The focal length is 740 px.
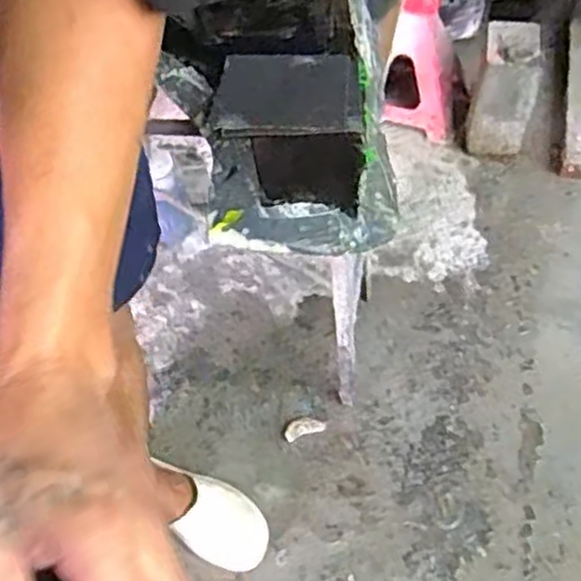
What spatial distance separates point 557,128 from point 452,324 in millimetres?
578

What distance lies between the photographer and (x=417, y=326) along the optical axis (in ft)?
4.451

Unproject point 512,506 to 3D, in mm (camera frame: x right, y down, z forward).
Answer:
(332, 322, 1155)

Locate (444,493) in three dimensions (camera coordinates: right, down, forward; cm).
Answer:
(23.3, 30.8, 116.5)

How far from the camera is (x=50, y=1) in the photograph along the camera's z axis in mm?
327

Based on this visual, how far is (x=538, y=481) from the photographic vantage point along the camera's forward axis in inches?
46.47

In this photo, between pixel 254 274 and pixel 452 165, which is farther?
pixel 452 165

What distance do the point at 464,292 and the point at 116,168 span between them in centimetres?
114.2

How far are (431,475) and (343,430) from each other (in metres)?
0.153

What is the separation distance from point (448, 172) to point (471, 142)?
85 mm

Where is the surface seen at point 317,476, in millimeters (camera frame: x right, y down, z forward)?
(40, 289, 1184)

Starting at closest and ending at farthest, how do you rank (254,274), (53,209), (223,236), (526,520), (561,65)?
(53,209) → (223,236) → (526,520) → (254,274) → (561,65)

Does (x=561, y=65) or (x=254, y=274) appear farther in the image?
(x=561, y=65)

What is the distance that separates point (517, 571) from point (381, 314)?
477 mm

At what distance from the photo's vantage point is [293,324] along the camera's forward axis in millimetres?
1372

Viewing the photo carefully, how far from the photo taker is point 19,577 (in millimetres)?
284

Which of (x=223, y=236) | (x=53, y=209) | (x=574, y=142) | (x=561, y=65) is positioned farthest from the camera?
(x=561, y=65)

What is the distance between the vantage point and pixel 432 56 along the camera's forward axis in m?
1.612

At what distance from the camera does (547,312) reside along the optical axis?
4.487 ft

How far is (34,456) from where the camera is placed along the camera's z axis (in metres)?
0.291

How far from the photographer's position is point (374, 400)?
4.162ft

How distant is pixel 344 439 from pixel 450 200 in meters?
0.589

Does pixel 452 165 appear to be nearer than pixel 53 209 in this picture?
No
